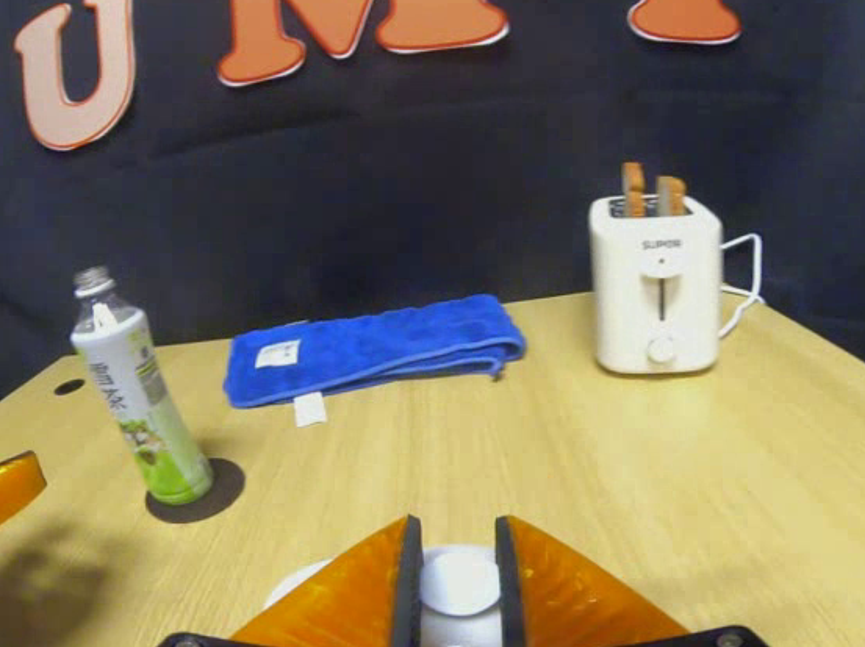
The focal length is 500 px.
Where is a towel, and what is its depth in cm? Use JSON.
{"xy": [457, 335], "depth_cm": 59.4}
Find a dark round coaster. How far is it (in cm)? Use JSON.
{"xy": [229, 480], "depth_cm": 37.3}
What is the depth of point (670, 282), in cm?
44.6
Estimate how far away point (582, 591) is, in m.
0.096
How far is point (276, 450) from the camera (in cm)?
42.3
